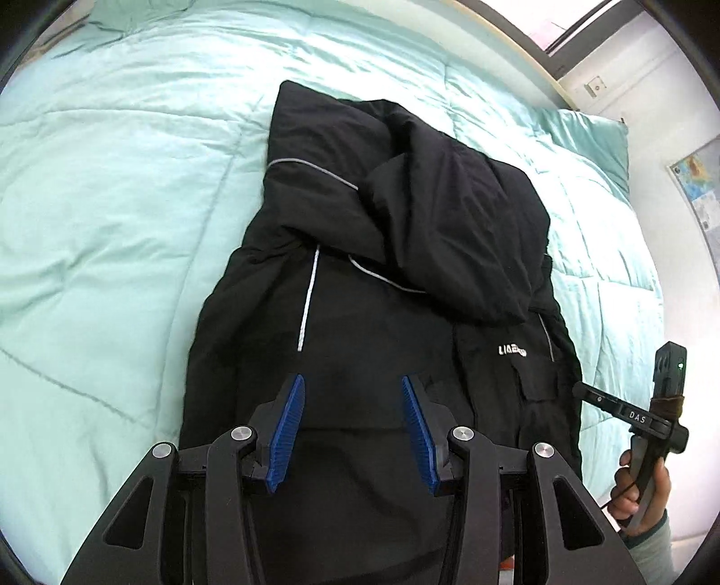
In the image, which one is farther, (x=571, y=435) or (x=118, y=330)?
(x=571, y=435)

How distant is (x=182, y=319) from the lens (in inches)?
7.54

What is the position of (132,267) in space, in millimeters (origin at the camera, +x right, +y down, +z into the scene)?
(-196, -32, 184)

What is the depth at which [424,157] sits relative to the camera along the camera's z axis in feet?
0.831

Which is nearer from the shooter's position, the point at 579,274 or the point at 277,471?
the point at 277,471

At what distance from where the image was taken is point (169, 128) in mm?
229

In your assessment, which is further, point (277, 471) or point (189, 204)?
point (189, 204)

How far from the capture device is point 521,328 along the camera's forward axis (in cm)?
32.7

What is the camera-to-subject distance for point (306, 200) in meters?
0.224

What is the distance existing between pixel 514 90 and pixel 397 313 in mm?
926

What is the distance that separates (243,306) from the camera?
0.200 meters

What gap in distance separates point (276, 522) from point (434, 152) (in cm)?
37.4

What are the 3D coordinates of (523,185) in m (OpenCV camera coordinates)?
(0.239, -0.167, 0.314)

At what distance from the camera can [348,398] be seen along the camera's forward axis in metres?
0.209

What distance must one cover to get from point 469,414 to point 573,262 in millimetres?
472

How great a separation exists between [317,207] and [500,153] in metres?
0.531

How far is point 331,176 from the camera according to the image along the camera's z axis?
246 mm
